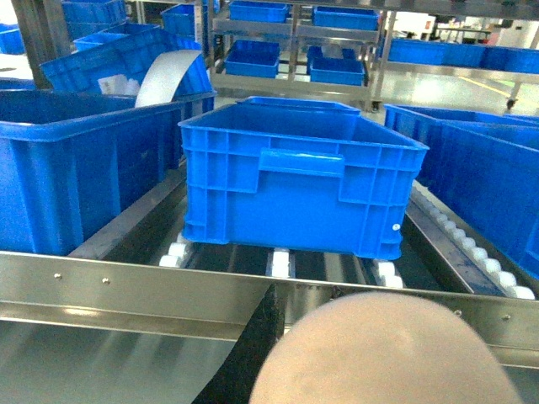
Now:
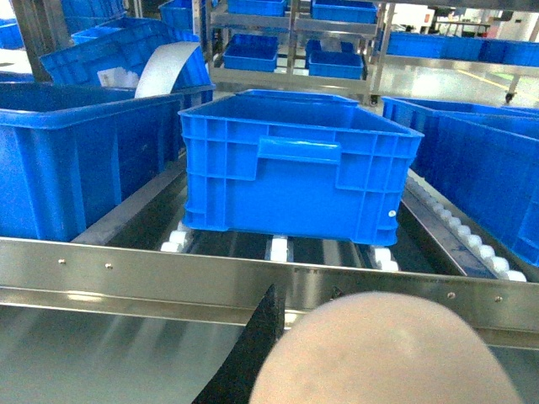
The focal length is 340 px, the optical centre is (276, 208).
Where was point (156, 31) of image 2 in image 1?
[157, 39]
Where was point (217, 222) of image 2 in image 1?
[218, 235]
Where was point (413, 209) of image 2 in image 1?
[417, 222]
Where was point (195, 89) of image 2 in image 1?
[197, 97]
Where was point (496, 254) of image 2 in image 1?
[502, 268]
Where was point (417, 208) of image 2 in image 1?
[421, 220]
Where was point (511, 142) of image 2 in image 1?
[517, 154]
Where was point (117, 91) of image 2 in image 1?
[117, 99]
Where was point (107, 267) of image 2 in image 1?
[104, 282]
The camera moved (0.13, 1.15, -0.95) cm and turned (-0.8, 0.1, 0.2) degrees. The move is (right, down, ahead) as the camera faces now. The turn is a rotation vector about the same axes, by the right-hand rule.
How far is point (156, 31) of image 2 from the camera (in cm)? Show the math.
Match in image 1: (157, 39)
Lens distortion: small
Corrected for the turn = (157, 39) rotated by (0.8, -0.1, -0.2) degrees = (155, 33)
Parallax in y = 33 - 31 = 2 px, too small to triangulate
Depth ≈ 85.9 cm
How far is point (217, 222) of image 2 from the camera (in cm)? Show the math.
Match in image 1: (218, 235)
Lens distortion: small
Corrected for the turn = (218, 235) rotated by (0.8, -0.1, -0.2) degrees = (218, 230)
Parallax in y = 230 - 222 = 8 px, too small to triangulate
Depth ≈ 48.7 cm
